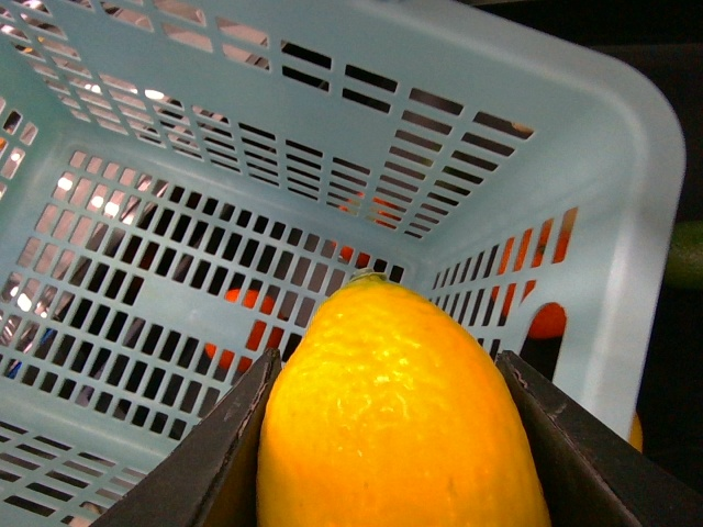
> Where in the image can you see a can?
Not in view.
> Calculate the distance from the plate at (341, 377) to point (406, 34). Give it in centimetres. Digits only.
Not in this picture.
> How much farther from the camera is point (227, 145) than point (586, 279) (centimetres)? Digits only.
13.2
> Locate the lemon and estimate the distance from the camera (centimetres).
(395, 429), 6.6 centimetres
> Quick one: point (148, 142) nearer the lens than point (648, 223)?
No.
